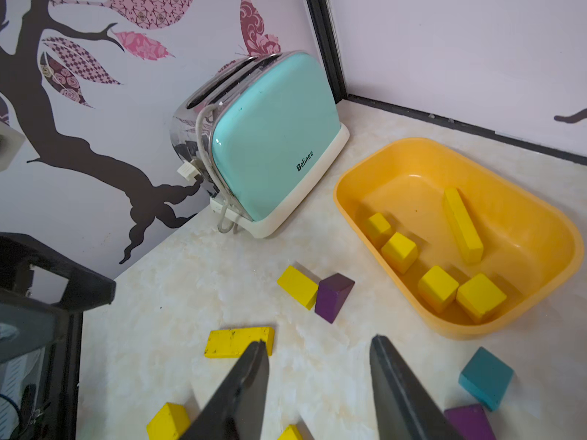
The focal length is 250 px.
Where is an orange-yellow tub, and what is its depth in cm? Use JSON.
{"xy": [571, 249], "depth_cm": 21.9}
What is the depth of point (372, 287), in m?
0.316
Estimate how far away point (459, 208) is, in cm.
30.6
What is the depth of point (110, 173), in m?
0.469
